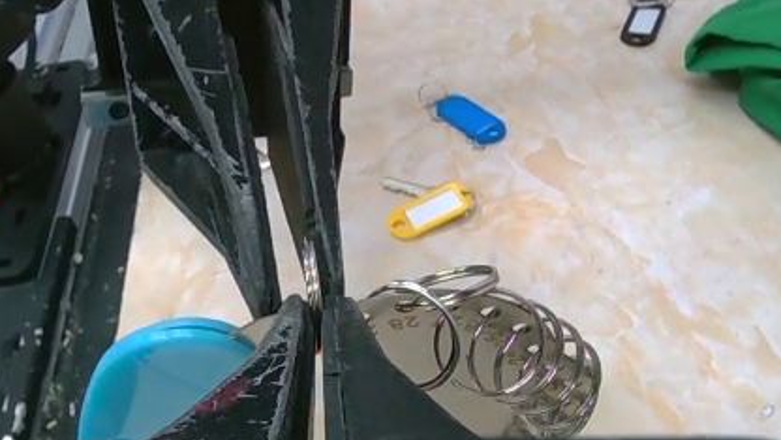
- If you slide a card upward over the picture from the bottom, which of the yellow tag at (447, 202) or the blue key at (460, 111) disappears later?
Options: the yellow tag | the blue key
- the blue key
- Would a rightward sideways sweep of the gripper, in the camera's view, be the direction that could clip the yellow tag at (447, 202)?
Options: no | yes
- yes
